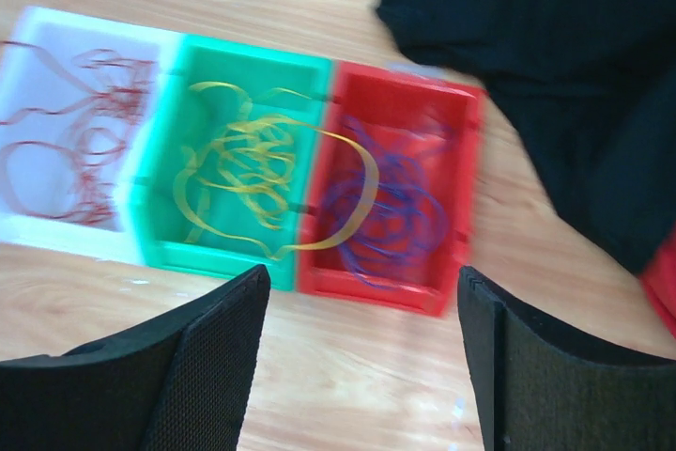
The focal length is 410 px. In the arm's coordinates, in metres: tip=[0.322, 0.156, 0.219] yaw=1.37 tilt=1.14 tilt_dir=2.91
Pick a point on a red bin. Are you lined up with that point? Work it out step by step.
Red bin: at (379, 287)
Spot straight below the gripper: (360, 310)
Error right in the image ~ 0.014 m
Error up in the image ~ 0.014 m
Image right, in the arm's axes = (cos(yaw), sin(yaw)) = (cos(1.37), sin(1.37)) = (0.199, 0.980)
Image up, in the arm's axes = (-sin(yaw), cos(yaw)) = (-0.980, 0.199)
Move = error right * image right + error up * image up = 0.014 * (0.199, 0.980) + 0.014 * (-0.980, 0.199) = (-0.011, 0.017) m
New position = tip + move = (0.322, 0.156) + (-0.011, 0.017) = (0.311, 0.173) m
Distance to move = sqrt((-0.011)**2 + 0.017**2) = 0.02025 m
Lined up (within 0.02 m)? 0.02025 >= 0.02, so no
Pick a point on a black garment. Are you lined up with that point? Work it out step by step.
Black garment: at (588, 114)
Spot straight below the gripper: (360, 310)
Error right in the image ~ 0.212 m
Error up in the image ~ 0.179 m
Image right, in the arm's axes = (cos(yaw), sin(yaw)) = (cos(1.37), sin(1.37)) = (0.199, 0.980)
Image up, in the arm's axes = (-sin(yaw), cos(yaw)) = (-0.980, 0.199)
Move = error right * image right + error up * image up = 0.212 * (0.199, 0.980) + 0.179 * (-0.980, 0.199) = (-0.133, 0.243) m
New position = tip + move = (0.322, 0.156) + (-0.133, 0.243) = (0.189, 0.399) m
Distance to move = sqrt((-0.133)**2 + 0.243**2) = 0.277 m
Lined up (within 0.02 m)? 0.277 >= 0.02, so no
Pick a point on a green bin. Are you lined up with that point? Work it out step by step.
Green bin: at (221, 256)
Spot straight below the gripper: (360, 310)
Error right in the image ~ -0.107 m
Error up in the image ~ 0.036 m
Image right, in the arm's axes = (cos(yaw), sin(yaw)) = (cos(1.37), sin(1.37)) = (0.199, 0.980)
Image up, in the arm's axes = (-sin(yaw), cos(yaw)) = (-0.980, 0.199)
Move = error right * image right + error up * image up = -0.107 * (0.199, 0.980) + 0.036 * (-0.980, 0.199) = (-0.057, -0.098) m
New position = tip + move = (0.322, 0.156) + (-0.057, -0.098) = (0.265, 0.058) m
Distance to move = sqrt((-0.057)**2 + (-0.098)**2) = 0.113 m
Lined up (within 0.02 m)? 0.113 >= 0.02, so no
